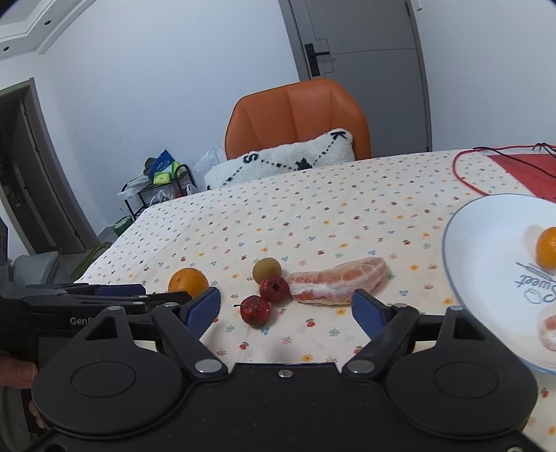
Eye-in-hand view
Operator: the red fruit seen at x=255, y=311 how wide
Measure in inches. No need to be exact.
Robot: 1 inch.
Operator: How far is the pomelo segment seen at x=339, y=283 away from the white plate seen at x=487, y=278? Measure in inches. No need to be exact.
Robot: 5 inches.
